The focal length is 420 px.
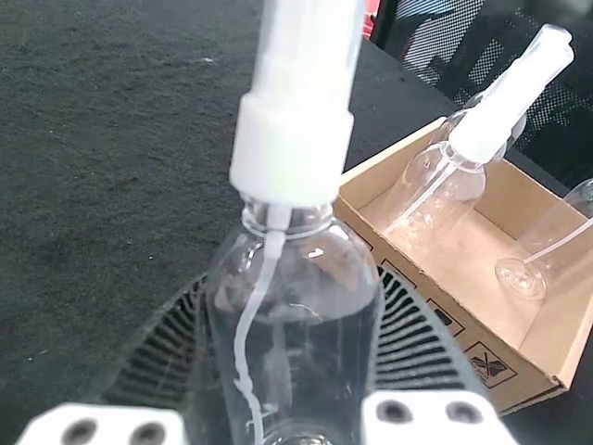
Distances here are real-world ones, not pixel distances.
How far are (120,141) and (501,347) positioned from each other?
26.9 cm

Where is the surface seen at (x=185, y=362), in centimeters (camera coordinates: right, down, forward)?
(-2.5, 3.5, 10.1)

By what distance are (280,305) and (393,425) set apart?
0.037m

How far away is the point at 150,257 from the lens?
0.244m

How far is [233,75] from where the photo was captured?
1.284 feet

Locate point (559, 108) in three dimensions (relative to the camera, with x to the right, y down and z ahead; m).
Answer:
(0.365, -0.150, 0.577)

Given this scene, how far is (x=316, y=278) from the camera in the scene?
0.102 m

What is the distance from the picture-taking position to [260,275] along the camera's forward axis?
101 mm

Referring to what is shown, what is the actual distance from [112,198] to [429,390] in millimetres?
231

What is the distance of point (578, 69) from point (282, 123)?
1.982ft

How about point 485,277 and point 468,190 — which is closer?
point 468,190

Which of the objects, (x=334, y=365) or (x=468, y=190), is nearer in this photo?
(x=334, y=365)

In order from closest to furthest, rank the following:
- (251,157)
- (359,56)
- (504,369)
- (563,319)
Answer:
1. (251,157)
2. (504,369)
3. (563,319)
4. (359,56)

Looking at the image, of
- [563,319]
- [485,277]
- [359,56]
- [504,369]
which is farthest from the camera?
[359,56]

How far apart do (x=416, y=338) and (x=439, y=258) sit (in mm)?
224

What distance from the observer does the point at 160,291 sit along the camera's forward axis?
0.759 feet

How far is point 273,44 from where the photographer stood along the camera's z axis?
8.3 centimetres

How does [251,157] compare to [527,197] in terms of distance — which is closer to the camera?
[251,157]

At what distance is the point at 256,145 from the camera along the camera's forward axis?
9.0cm

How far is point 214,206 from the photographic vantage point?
281mm

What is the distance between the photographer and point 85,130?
0.294m

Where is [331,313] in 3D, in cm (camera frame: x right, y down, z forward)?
(1.0, 2.4, 10.4)
